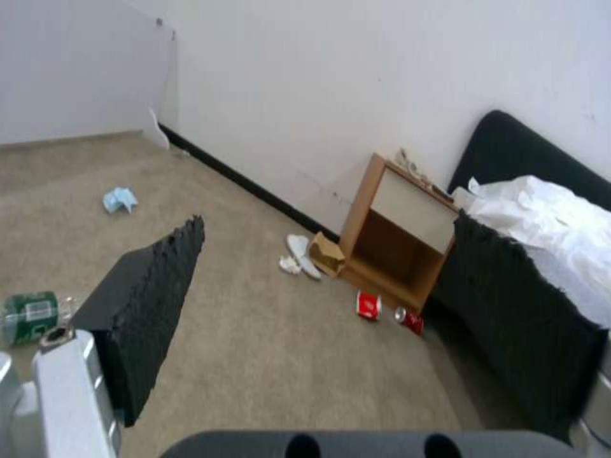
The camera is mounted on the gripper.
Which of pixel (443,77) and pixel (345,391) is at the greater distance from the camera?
pixel (443,77)
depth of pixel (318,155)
1.62 m
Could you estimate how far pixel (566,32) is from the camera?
1.41 m
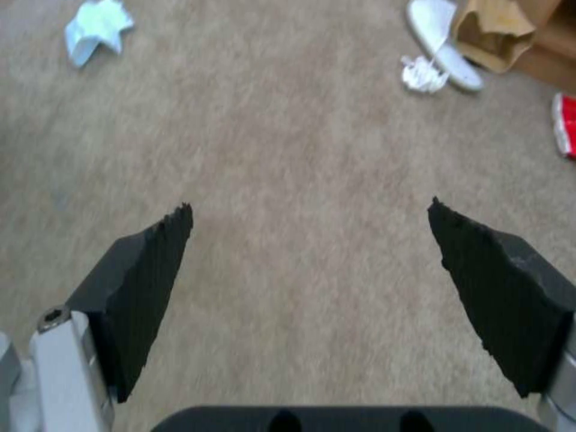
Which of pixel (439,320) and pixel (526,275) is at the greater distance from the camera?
pixel (439,320)
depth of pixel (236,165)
0.42 m
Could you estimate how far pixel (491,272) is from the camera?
0.09 m
